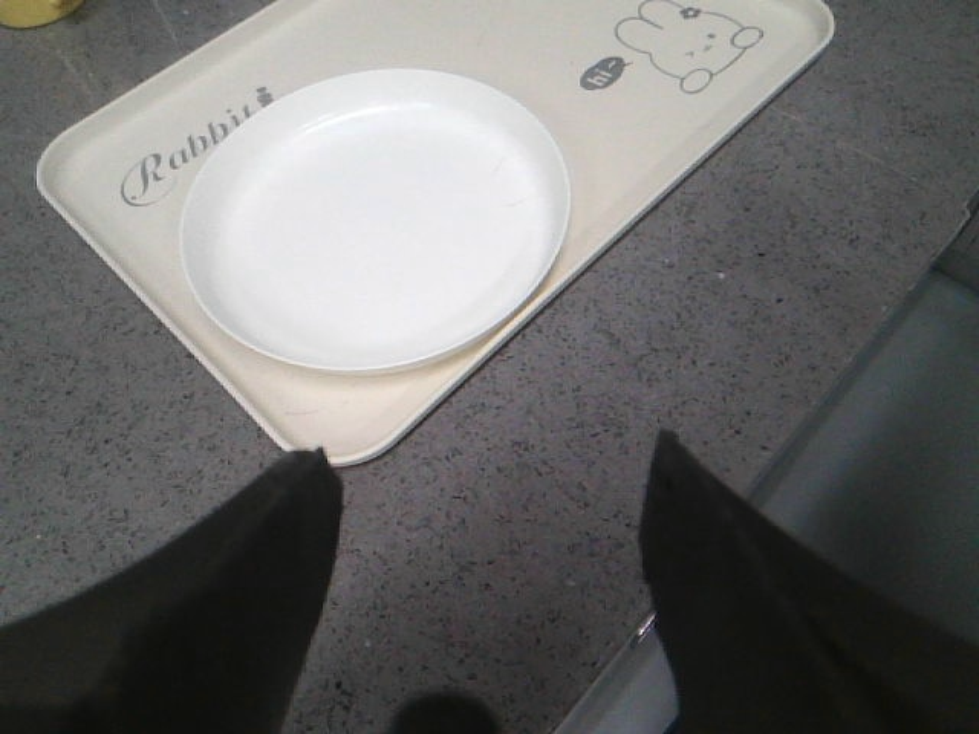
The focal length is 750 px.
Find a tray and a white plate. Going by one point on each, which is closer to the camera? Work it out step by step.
Tray: at (637, 87), depth ≈ 41.1 cm
White plate: at (378, 217), depth ≈ 37.1 cm
Depths: 37.1 < 41.1
Answer: white plate
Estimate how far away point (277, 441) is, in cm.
30.4
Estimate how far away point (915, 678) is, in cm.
6.5
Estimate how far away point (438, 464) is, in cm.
30.5
